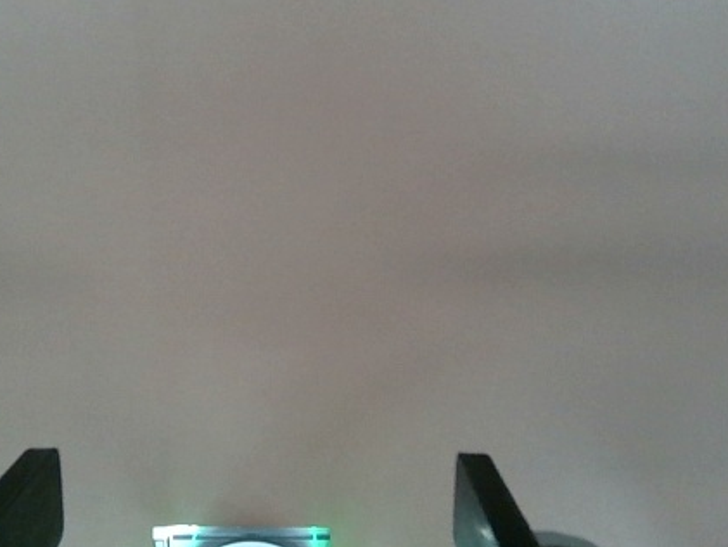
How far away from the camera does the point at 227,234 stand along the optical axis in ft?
2.032

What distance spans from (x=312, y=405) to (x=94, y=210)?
0.966 feet

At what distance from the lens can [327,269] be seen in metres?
0.644

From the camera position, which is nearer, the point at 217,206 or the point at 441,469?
the point at 217,206

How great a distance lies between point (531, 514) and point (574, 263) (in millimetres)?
305

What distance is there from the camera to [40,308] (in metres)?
0.631

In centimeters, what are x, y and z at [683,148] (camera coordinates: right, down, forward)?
(29.3, -11.6, 62.9)

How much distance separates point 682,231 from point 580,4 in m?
0.242

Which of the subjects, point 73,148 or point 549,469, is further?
point 549,469

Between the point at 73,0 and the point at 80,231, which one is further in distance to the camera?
the point at 80,231

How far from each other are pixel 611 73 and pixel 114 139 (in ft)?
1.455

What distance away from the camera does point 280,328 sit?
0.664 metres

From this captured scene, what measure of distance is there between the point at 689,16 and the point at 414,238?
0.305 m

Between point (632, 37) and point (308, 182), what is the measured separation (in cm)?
30.9

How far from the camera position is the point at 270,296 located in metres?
0.649

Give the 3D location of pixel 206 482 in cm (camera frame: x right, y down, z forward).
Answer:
(-17.1, 22.5, 73.0)

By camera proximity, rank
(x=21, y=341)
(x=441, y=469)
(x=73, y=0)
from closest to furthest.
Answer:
1. (x=73, y=0)
2. (x=21, y=341)
3. (x=441, y=469)

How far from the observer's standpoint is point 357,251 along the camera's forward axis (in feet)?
2.097

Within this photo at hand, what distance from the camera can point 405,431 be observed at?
72.7cm

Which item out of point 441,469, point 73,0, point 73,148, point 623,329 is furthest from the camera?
point 441,469

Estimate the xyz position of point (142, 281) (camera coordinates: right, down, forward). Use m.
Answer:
(-0.213, 0.007, 0.630)

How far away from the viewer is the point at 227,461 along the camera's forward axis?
722 mm

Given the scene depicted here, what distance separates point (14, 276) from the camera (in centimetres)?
61.5
